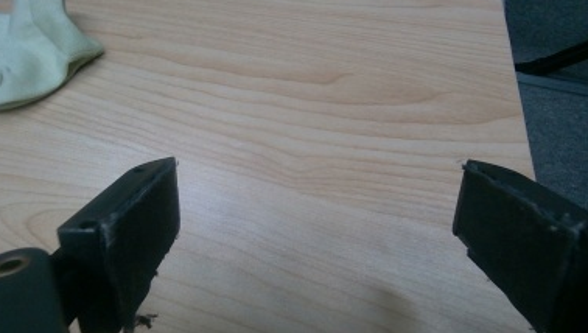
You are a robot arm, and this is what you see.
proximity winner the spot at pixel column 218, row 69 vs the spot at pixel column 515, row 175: the spot at pixel column 515, row 175
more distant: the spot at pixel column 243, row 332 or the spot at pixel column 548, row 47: the spot at pixel column 548, row 47
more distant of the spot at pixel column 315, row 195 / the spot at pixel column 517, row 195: the spot at pixel column 315, row 195
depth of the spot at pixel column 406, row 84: 19 centimetres
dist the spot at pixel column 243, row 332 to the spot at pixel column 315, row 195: 6 centimetres
